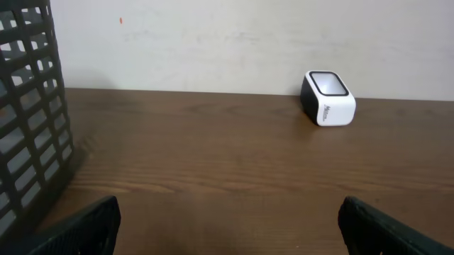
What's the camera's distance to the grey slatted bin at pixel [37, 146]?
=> 0.228 m
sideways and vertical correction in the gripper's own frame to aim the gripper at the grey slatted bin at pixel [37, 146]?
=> left 0.191 m, down 0.045 m
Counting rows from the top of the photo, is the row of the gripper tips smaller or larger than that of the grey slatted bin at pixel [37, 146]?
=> larger
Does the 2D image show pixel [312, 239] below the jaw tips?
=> yes
